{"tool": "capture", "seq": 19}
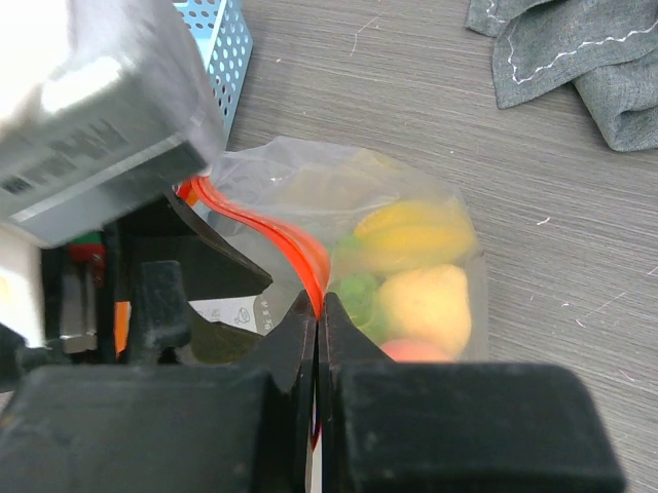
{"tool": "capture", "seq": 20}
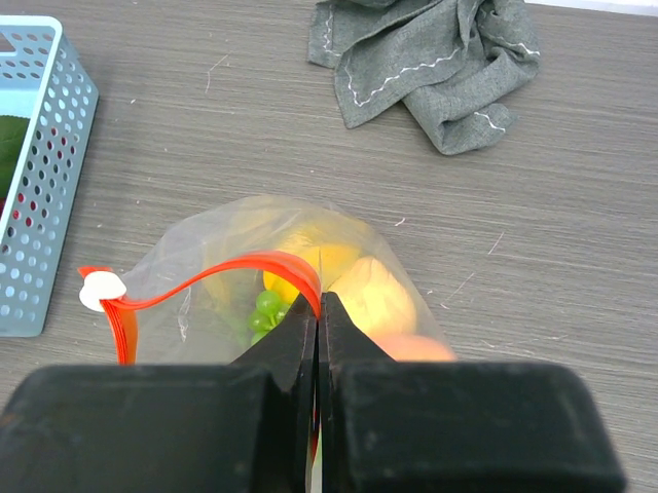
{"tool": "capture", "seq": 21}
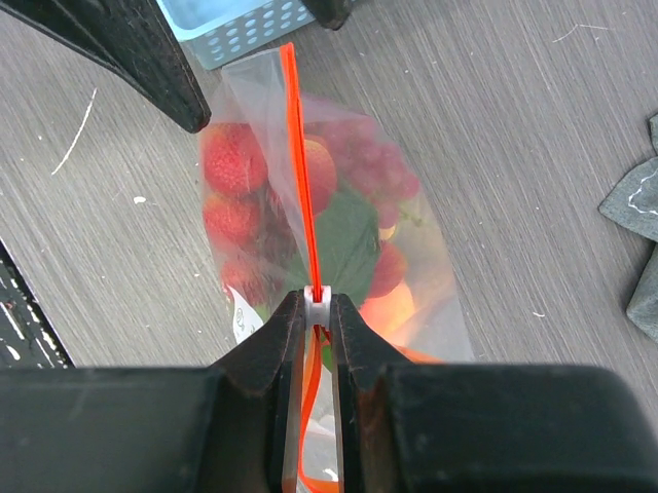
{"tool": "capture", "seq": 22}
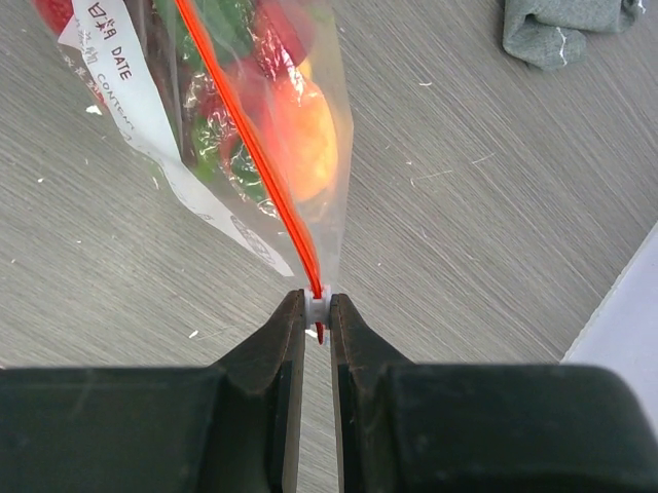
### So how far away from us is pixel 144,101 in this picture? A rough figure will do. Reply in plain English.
Pixel 144,101 sits 15 centimetres from the camera.

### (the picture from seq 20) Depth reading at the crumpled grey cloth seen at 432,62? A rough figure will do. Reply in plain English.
The z-distance from the camera to the crumpled grey cloth seen at 432,62 is 41 centimetres.

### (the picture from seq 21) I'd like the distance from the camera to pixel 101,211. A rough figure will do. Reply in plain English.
Seen from the camera, pixel 101,211 lies at a depth of 34 centimetres.

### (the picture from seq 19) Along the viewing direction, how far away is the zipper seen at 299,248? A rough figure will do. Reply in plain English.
The zipper seen at 299,248 sits 12 centimetres from the camera.

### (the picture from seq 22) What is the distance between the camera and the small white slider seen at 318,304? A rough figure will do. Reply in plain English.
The camera is separated from the small white slider seen at 318,304 by 13 centimetres.

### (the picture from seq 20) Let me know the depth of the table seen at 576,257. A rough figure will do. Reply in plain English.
From where the picture was taken, the table seen at 576,257 is about 38 centimetres away.

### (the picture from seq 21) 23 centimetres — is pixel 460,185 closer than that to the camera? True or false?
false

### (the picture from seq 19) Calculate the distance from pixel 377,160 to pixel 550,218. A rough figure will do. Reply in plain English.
In the real scene, pixel 377,160 and pixel 550,218 are separated by 16 centimetres, point to point.

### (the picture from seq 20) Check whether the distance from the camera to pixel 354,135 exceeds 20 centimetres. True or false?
true

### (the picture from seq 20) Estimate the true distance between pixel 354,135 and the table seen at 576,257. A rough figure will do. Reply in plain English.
The direct distance between pixel 354,135 and the table seen at 576,257 works out to 25 centimetres.

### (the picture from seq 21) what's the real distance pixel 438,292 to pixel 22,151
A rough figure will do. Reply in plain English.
The vector from pixel 438,292 to pixel 22,151 has a length of 38 centimetres.

